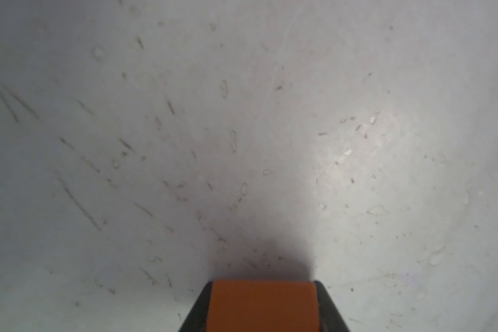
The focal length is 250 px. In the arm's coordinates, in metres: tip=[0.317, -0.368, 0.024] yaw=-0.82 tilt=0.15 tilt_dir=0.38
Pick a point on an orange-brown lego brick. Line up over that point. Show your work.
Orange-brown lego brick: pixel (263, 315)
Spot straight below the gripper: (264, 289)
Error right in the image ~ -0.002 m
Error up in the image ~ 0.014 m (measured in the arm's xy plane; from this camera angle, the point appears below the landing spot)
Image right, in the arm's axes = (cos(yaw), sin(yaw)) = (cos(-0.82), sin(-0.82)) = (0.682, -0.731)
Image up, in the arm's axes = (-sin(yaw), cos(yaw)) = (0.731, 0.682)
Move = error right * image right + error up * image up = -0.002 * (0.682, -0.731) + 0.014 * (0.731, 0.682) = (0.009, 0.011) m
New position = tip + move = (0.317, -0.368) + (0.009, 0.011) = (0.326, -0.357) m
Distance to move = sqrt(0.009**2 + 0.011**2) = 0.014 m
Lined up before the move (within 0.02 m)? 0.014 < 0.02, so yes
